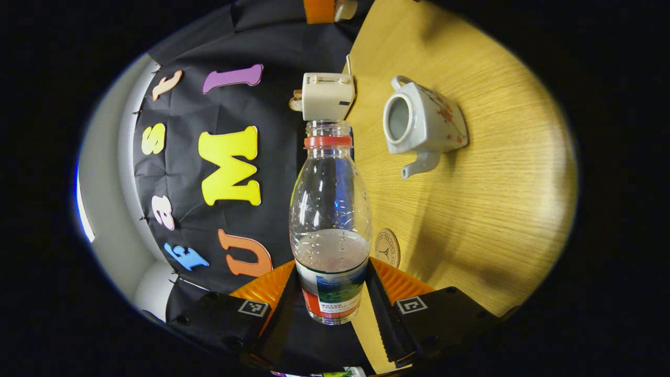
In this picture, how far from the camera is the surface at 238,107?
505 mm.
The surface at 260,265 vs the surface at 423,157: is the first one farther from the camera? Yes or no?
Yes.
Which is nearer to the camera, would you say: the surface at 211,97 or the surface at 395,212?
The surface at 395,212.
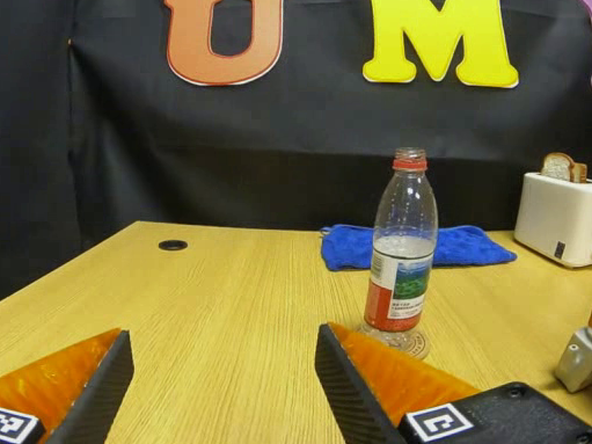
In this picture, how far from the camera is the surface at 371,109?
655 mm.
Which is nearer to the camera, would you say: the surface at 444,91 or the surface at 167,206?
The surface at 444,91.
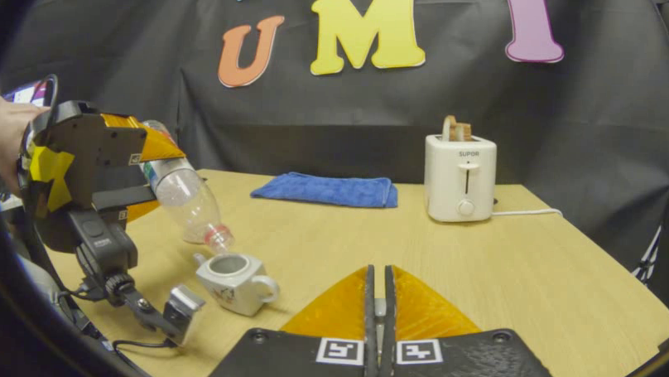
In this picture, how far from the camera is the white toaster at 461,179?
437 mm.
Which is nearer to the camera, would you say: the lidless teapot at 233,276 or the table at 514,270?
The lidless teapot.
